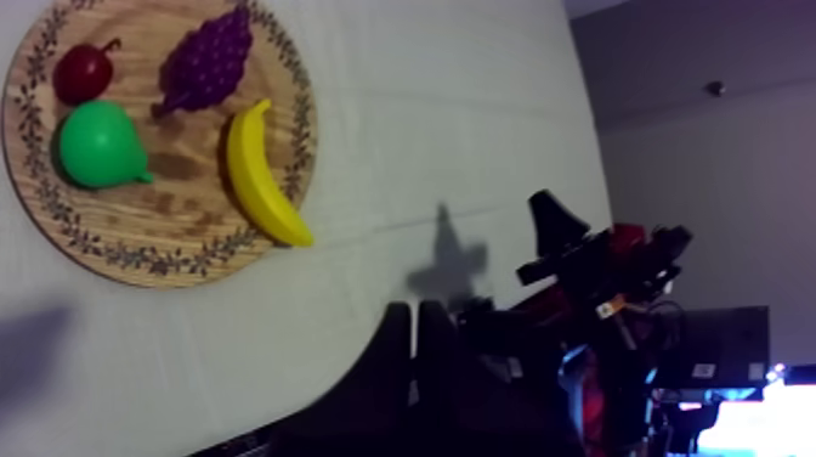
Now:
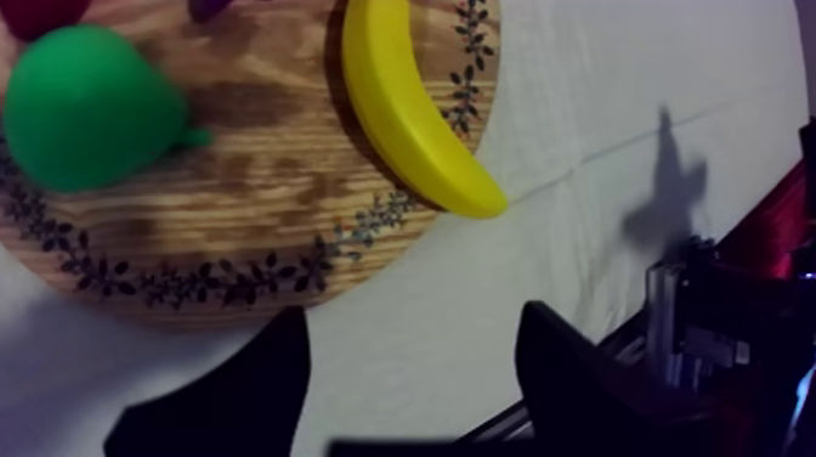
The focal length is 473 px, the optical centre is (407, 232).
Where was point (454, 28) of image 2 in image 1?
[289, 142]
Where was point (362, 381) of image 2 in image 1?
[223, 344]
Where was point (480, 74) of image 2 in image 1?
[302, 168]
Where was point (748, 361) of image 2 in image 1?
[521, 374]
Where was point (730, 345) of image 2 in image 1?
[504, 363]
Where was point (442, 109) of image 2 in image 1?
[279, 185]
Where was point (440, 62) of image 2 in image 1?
[279, 159]
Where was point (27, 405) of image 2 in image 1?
[10, 318]
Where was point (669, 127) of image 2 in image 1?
[448, 217]
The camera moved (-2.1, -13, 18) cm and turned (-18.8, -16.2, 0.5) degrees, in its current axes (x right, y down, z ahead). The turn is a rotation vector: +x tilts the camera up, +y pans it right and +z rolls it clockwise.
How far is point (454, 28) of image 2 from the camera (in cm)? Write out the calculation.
In image 1: (289, 142)
Lens distortion: too large to triangulate
Depth ≈ 26.9 cm
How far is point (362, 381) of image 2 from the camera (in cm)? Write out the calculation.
In image 1: (223, 344)
Lens distortion: too large to triangulate
Depth ≈ 27.9 cm
